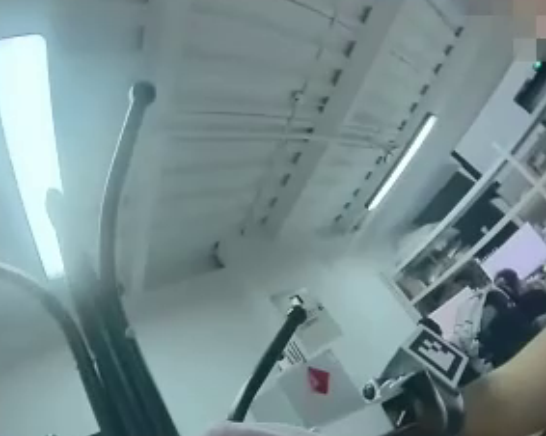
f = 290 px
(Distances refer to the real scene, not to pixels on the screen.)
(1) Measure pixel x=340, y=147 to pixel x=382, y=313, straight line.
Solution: 178.0 centimetres
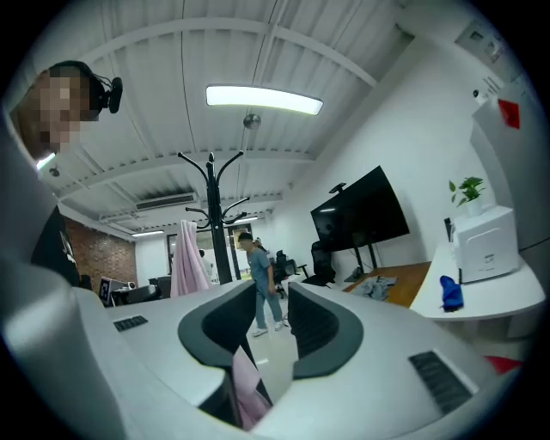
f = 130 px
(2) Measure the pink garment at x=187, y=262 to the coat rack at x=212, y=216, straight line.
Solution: 21.0 centimetres
